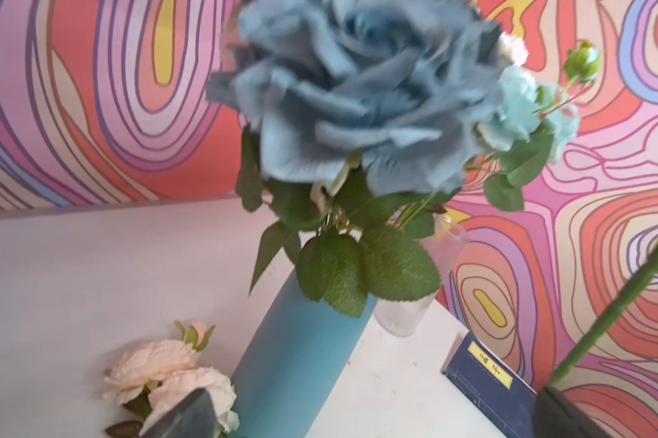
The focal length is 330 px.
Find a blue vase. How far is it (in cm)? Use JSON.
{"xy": [291, 380], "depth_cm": 30.1}
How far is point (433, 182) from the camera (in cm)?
10.9
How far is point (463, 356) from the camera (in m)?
0.60
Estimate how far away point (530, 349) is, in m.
0.70
